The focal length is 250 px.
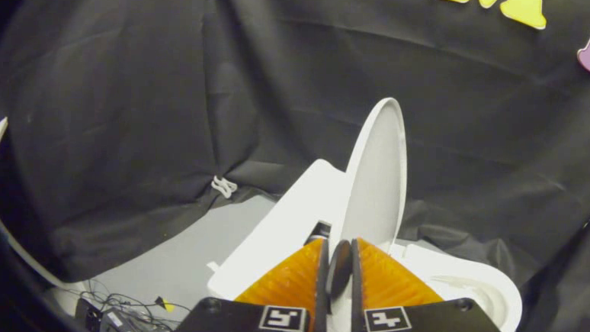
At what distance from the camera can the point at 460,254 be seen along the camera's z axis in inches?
36.75

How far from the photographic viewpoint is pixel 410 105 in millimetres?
764

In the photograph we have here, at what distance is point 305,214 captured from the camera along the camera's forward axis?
40.6cm

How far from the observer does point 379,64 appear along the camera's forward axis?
0.72m

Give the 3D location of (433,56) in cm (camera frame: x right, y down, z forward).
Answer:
(42.4, -39.8, 61.1)

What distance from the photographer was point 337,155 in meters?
1.07

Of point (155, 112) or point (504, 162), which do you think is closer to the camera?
point (504, 162)

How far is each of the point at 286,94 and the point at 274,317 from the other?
999 millimetres

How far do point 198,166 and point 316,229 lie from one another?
3.333 feet

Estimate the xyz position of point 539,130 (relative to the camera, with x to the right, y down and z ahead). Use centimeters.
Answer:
(85.4, -12.4, 53.3)

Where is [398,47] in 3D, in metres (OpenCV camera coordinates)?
(0.318, -0.438, 0.653)

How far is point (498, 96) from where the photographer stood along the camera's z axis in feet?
1.86

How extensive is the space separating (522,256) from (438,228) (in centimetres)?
51.6

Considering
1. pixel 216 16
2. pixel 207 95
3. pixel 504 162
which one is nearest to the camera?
pixel 504 162

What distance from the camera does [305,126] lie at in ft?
3.45

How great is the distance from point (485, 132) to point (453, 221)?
541mm

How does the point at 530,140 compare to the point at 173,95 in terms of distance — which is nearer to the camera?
the point at 530,140

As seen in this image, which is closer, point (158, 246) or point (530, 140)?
point (530, 140)

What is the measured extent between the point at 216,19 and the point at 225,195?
104.3 centimetres

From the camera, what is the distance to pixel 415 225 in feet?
3.50

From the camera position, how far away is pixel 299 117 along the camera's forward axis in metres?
1.03

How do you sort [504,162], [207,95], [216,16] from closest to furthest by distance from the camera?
1. [504,162]
2. [216,16]
3. [207,95]

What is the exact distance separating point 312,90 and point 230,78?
0.41 meters
